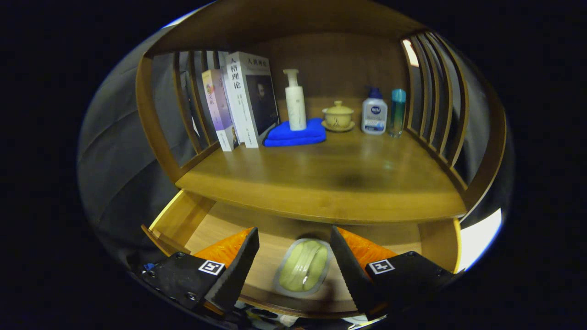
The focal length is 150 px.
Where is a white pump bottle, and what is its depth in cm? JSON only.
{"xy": [294, 92], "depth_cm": 30.4}
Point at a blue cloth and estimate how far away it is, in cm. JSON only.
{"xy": [282, 136], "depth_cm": 32.1}
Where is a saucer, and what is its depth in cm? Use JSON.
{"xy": [329, 127], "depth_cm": 35.4}
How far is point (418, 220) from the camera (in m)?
0.125
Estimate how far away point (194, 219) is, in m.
0.282
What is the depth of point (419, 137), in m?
0.271
